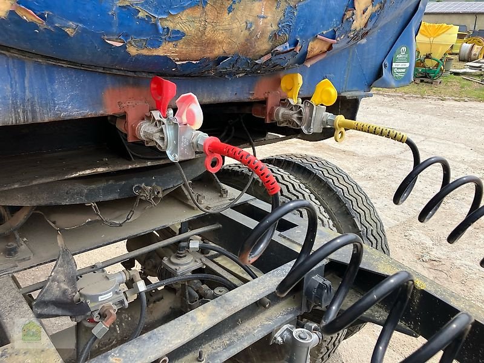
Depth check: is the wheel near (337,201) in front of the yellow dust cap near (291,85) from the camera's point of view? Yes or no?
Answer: No.
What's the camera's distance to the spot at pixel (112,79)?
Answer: Approximately 1.63 meters.
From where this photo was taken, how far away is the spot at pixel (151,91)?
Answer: Approximately 1.68 meters.
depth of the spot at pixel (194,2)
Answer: Approximately 1.53 meters.
